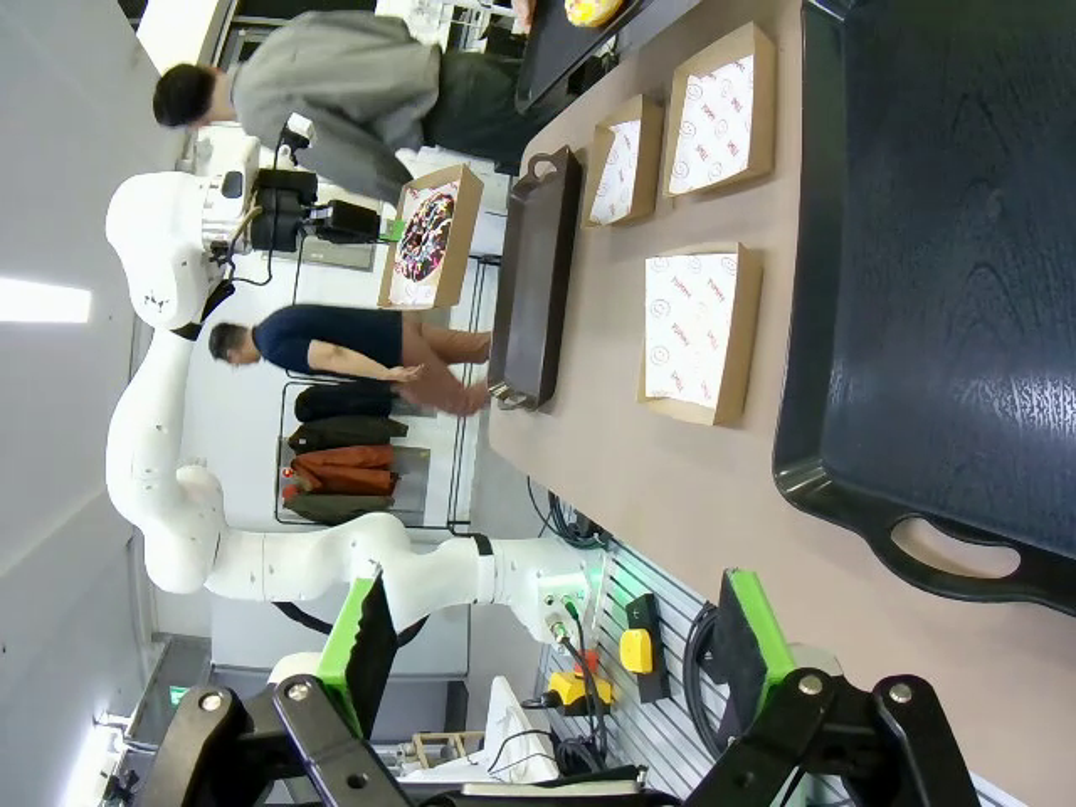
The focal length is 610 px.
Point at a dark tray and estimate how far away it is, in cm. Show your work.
Pixel: (525, 311)
Opposite edges: (518, 406), (550, 156)
Apparent size = sqrt((550 - 518)^2 + (406 - 156)^2) = 252 px
Real size: about 40.8 cm
Depth = focal length * real size / apparent size = 610 * 40.8 / 252 = 98.8 cm
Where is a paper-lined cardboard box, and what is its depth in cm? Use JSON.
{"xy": [703, 290], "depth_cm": 50.6}
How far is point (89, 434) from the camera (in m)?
2.702
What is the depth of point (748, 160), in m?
0.443
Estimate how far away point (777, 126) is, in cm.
43.3
